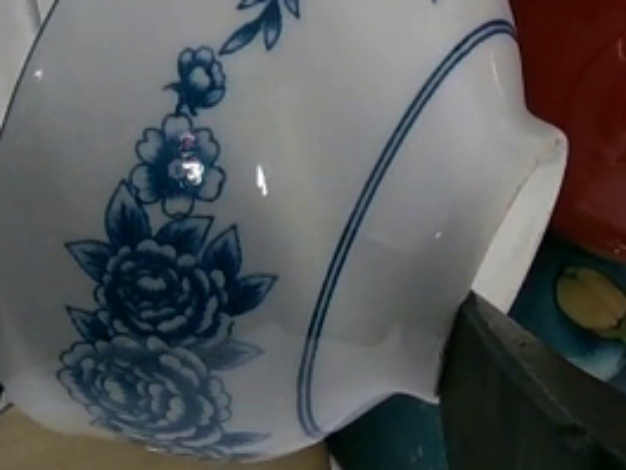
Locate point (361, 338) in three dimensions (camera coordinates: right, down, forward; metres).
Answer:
(0.007, 0.015, 0.134)

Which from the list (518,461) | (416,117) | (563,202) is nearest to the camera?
(518,461)

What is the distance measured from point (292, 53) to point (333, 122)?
0.034ft

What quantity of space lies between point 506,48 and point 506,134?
0.048 ft

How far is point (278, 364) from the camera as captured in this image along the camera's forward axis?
0.434 feet

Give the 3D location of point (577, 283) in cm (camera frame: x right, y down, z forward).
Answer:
(6.9, 1.2, 24.9)

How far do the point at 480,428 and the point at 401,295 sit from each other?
0.021 meters

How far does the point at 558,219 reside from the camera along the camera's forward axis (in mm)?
205

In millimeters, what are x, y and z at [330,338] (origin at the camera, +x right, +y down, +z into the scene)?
(2, 14, 132)

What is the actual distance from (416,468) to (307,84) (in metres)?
0.158

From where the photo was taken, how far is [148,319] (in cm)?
12.6

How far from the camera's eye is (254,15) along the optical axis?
0.394 ft

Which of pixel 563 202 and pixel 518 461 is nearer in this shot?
pixel 518 461

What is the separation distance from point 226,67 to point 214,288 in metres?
0.029

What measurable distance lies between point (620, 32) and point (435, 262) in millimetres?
67

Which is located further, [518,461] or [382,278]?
[382,278]

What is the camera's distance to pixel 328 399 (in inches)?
5.53

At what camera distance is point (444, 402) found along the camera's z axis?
5.69 inches

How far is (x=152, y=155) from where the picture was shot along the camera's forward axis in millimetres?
119

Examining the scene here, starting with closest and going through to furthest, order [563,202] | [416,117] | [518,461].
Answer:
1. [518,461]
2. [416,117]
3. [563,202]

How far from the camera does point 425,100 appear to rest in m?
0.128

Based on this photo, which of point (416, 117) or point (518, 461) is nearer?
point (518, 461)

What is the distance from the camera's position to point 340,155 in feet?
0.406
